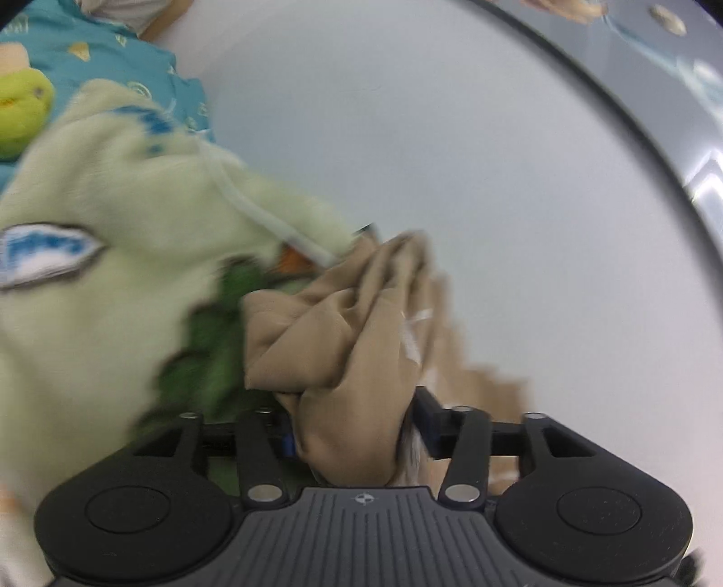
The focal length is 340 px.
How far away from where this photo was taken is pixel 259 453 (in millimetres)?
76

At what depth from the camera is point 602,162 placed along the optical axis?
40.6 cm

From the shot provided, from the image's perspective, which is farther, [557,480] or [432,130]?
[432,130]

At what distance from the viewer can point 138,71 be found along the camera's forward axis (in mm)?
542

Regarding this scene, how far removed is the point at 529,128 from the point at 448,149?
5.99 inches

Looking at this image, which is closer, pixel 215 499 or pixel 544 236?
pixel 215 499

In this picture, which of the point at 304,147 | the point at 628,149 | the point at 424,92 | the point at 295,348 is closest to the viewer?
the point at 295,348

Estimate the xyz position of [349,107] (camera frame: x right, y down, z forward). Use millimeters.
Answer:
(-28, -417, 589)

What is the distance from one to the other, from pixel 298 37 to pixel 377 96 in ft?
1.36

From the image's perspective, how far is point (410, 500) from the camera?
5.9 centimetres

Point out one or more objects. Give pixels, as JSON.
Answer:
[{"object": "tan garment", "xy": [344, 316]}, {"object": "pale green fleecy garment", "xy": [113, 217]}, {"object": "green plush toy", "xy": [23, 113]}, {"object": "teal patterned cloth", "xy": [91, 59]}]

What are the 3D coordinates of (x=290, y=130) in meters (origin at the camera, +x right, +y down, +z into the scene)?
(-0.156, -0.395, 0.635)

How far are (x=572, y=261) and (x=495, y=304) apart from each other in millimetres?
137

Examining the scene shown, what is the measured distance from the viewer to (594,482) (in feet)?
0.18

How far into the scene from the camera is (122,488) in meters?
0.05

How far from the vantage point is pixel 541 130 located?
0.45 m

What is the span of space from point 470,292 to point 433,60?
48.7cm

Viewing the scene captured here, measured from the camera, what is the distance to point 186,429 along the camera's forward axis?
0.273ft
